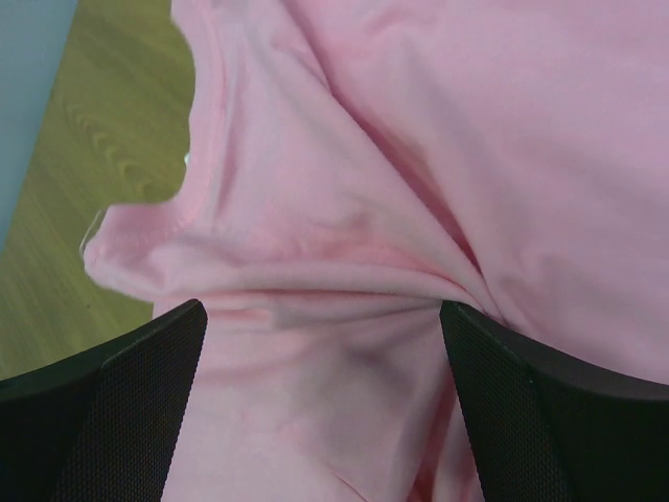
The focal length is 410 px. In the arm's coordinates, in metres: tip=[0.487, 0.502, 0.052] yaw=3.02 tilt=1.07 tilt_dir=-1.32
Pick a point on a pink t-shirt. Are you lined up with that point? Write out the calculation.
Pink t-shirt: at (400, 156)
Where the gripper would land if it went straight down: (350, 305)
Offset right in the picture ≈ 0.022 m
Offset up in the picture ≈ 0.058 m
Picture right, in the arm's axes = (cos(yaw), sin(yaw)) = (cos(3.02), sin(3.02)) = (-0.993, 0.121)
Picture up, in the arm's axes = (-sin(yaw), cos(yaw)) = (-0.121, -0.993)
Move = offset right × picture right + offset up × picture up = 0.022 × (-0.993, 0.121) + 0.058 × (-0.121, -0.993) = (-0.029, -0.055) m
Goal = tip + move = (0.487, 0.502) + (-0.029, -0.055) = (0.458, 0.447) m
Length of the move = √((-0.029)² + (-0.055)²) = 0.062 m
Lined up (within 0.02 m)? 0.062 ≥ 0.02, so no
